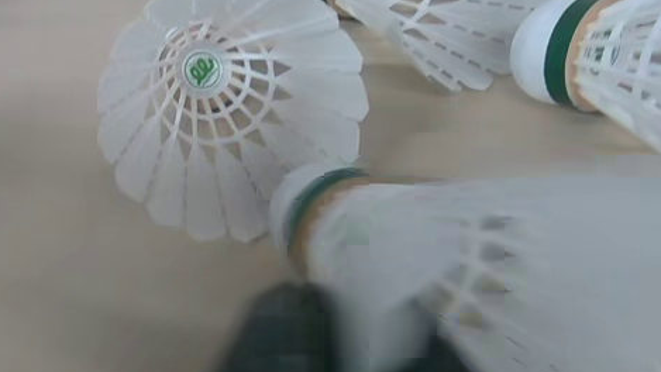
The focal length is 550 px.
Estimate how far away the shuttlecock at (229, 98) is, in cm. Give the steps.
True span ≈ 7.4 cm
Edge pixels: (120, 188), (333, 14)
Apparent span = √((333 − 120)² + (188 − 14)²) = 275 px
Distance from the camera = focal length × true span / apparent span = 550 × 7.4 / 275 = 14.8 cm
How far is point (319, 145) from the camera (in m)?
0.145
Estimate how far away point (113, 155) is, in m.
0.152
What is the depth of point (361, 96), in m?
0.147
